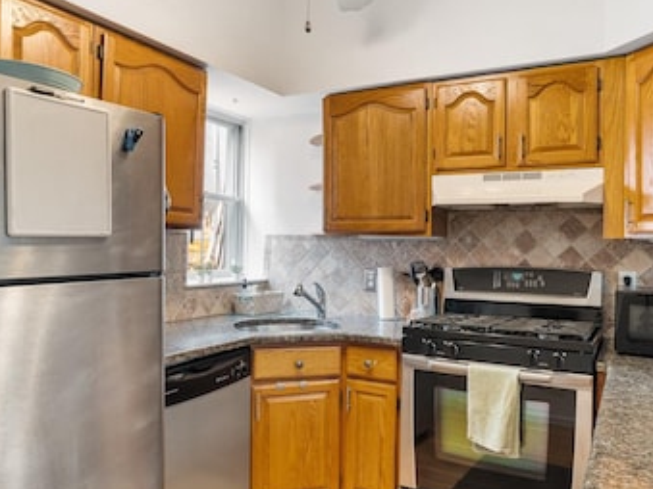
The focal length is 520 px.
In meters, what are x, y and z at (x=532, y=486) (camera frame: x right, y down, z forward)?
(0.84, 0.98, 2.09)

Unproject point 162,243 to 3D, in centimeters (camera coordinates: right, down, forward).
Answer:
(-53, 0, 173)

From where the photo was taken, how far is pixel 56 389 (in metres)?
1.41

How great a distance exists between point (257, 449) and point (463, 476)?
0.94 m

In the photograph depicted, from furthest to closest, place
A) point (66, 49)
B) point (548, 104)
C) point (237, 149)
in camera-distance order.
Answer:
point (237, 149), point (548, 104), point (66, 49)

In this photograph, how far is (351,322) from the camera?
292cm

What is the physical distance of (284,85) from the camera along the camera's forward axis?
10.0 feet

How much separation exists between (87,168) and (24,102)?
215mm

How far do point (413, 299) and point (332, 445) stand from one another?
0.91 metres

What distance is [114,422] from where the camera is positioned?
5.13ft

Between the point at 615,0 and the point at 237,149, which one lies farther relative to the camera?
the point at 237,149

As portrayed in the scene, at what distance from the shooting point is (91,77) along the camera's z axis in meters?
2.03

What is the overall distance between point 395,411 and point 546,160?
4.42 ft

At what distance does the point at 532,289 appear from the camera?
2.60m

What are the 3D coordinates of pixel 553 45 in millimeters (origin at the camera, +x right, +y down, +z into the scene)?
(1025, -895, 2323)

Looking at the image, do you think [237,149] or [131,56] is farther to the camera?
[237,149]

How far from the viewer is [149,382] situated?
5.48 ft

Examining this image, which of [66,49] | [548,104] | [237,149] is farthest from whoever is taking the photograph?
[237,149]

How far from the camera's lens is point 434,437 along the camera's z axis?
2.32m

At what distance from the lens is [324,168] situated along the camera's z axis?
9.58 feet

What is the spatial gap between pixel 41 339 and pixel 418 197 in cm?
180

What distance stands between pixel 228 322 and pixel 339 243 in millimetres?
831

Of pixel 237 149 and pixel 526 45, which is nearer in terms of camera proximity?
pixel 526 45
